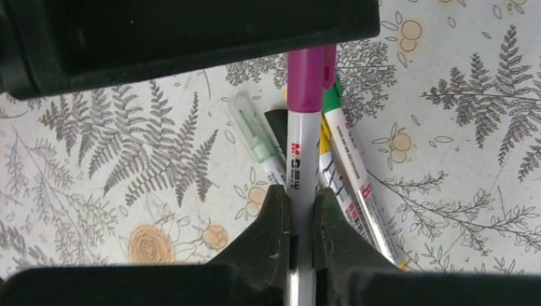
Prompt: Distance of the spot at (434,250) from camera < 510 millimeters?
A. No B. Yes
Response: B

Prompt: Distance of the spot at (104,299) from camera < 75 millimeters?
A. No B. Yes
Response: B

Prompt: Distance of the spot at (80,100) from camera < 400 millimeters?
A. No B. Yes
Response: B

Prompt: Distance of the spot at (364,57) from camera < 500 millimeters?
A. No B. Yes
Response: B

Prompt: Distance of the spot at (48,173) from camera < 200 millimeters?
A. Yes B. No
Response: B

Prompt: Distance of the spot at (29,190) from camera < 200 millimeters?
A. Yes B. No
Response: B

